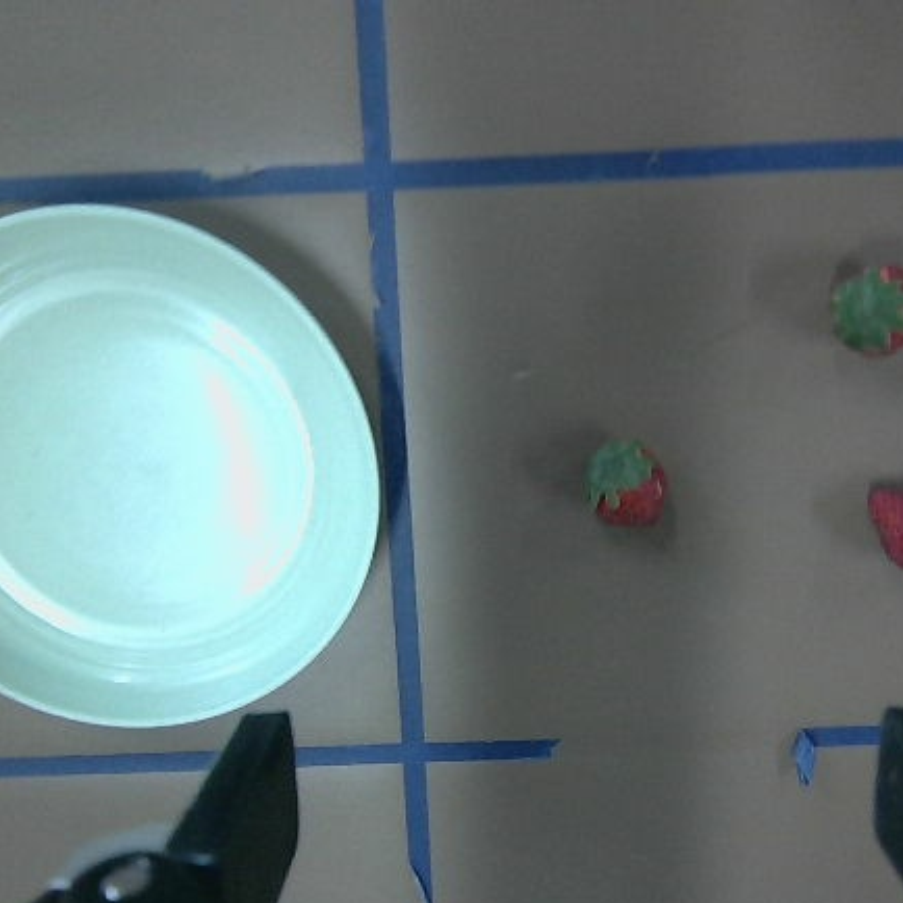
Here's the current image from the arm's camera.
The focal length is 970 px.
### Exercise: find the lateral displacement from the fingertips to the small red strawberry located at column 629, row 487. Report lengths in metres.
0.027 metres right

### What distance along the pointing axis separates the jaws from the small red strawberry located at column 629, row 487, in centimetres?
21.6 centimetres

